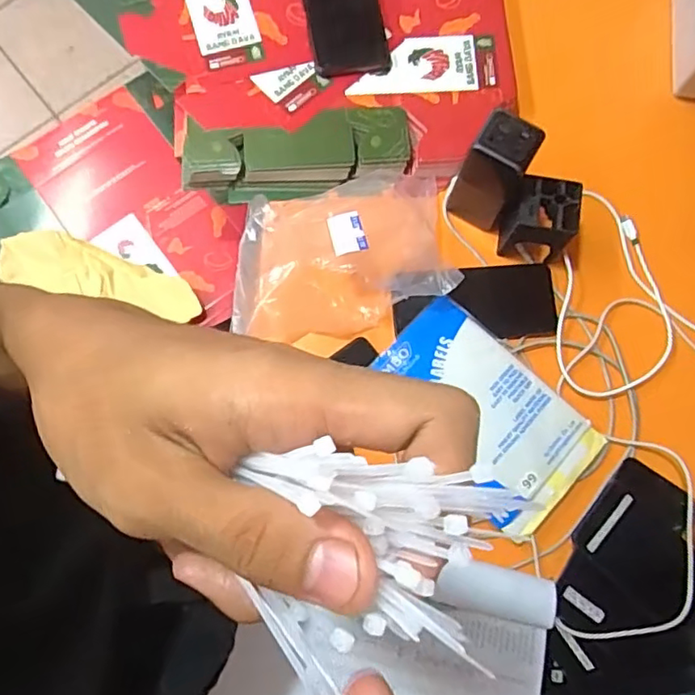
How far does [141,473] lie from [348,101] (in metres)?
0.567

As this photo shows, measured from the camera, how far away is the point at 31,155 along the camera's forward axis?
0.797 meters

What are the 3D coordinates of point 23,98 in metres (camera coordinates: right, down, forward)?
(-0.936, -0.721, 1.701)

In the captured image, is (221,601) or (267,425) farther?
(221,601)

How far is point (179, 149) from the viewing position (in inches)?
25.80

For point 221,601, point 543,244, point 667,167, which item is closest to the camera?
point 221,601

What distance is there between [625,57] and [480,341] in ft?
1.332

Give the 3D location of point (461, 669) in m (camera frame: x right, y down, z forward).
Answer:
(0.098, 0.277, 0.505)

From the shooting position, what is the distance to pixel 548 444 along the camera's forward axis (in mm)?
567

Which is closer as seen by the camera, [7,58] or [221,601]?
[221,601]

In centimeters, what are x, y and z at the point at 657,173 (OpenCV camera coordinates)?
(39.2, -22.1, 74.4)

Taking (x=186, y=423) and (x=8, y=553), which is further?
(x=8, y=553)

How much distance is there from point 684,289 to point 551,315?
27.3cm

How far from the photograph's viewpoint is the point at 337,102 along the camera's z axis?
62.2 cm

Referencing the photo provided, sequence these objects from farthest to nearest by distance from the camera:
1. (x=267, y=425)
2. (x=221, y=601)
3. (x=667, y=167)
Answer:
(x=667, y=167)
(x=221, y=601)
(x=267, y=425)

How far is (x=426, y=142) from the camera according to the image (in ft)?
2.029

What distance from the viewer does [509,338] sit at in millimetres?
607

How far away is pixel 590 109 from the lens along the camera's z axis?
74.4cm

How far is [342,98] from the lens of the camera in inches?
24.52

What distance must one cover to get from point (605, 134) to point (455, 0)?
0.260 m

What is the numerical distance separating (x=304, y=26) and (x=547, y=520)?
570 millimetres

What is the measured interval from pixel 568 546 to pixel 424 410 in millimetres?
482

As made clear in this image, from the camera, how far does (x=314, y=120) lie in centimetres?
61.8
